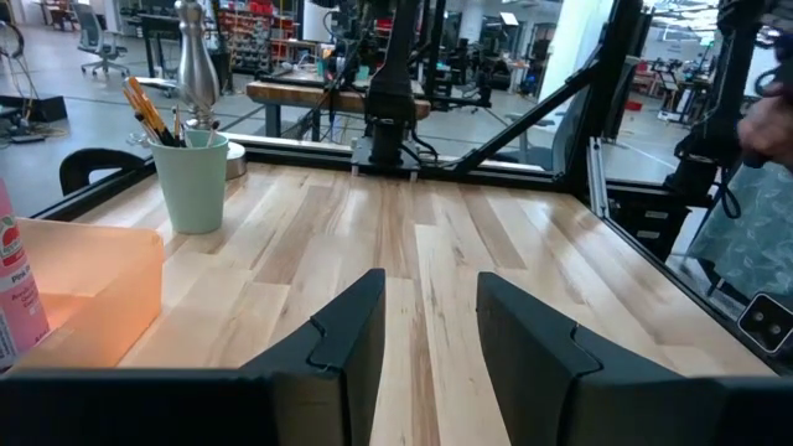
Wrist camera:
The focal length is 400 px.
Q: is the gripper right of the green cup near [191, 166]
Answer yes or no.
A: yes
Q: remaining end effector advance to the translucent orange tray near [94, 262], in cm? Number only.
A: 21.5
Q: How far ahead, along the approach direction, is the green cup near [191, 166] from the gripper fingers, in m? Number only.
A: 0.334
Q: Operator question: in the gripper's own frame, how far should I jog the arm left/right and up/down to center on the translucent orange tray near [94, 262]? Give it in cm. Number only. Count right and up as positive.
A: (-27.4, -8.9)
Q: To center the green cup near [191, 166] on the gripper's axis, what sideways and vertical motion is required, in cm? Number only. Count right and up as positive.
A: (-23.7, -3.0)
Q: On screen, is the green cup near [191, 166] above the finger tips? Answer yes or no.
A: yes
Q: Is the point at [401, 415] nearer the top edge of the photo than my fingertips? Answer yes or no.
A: no
